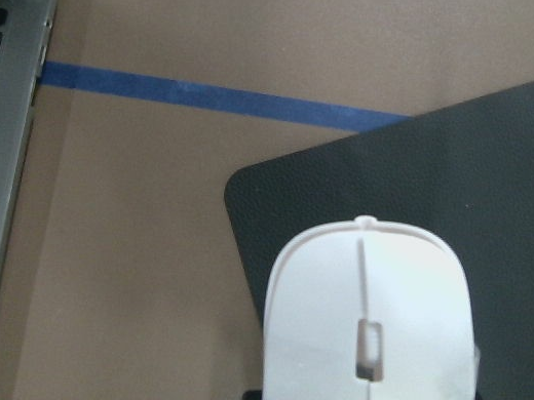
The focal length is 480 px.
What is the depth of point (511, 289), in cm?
19.6
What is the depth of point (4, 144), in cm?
18.2
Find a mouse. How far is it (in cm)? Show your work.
Pixel: (368, 308)
Endpoints: (265, 307), (470, 307)
Span in pixels = 470 − 265 = 205 px
Physical span ≈ 6.3 cm
Distance = focal length × physical span / span in pixels = 480 × 6.3 / 205 = 14.8 cm
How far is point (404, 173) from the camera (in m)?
0.199
